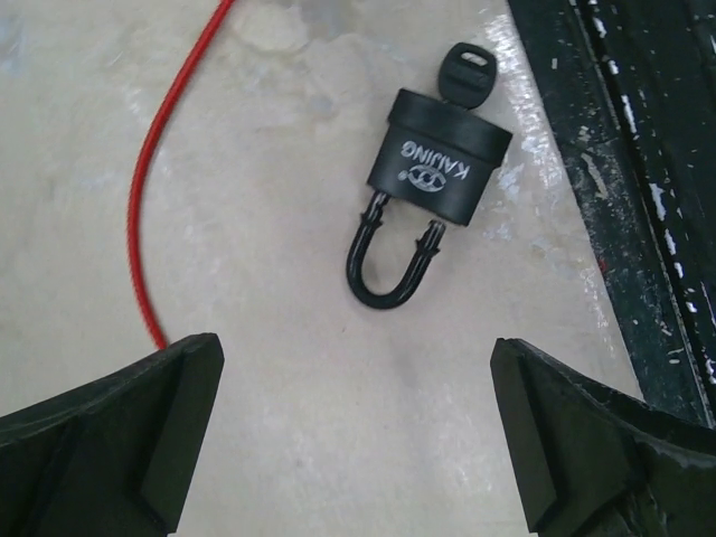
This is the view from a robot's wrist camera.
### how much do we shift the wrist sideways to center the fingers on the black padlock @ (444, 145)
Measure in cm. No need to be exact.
right 4

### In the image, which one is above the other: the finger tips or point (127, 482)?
the finger tips

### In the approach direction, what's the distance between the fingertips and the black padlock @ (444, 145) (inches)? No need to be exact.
4

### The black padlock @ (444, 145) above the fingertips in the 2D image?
yes

